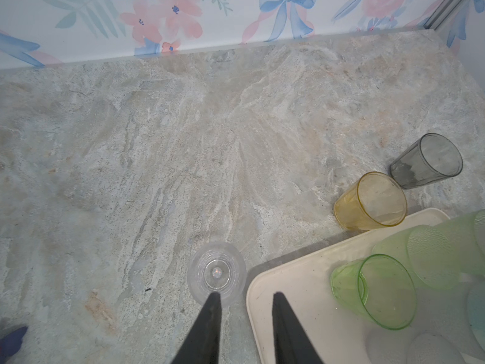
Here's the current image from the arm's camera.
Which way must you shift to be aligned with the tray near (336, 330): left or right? Right
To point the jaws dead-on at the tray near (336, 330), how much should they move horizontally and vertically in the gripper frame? 12.3 cm to the right and 20.8 cm down
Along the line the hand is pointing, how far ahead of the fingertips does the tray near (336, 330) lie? Approximately 10.8 cm
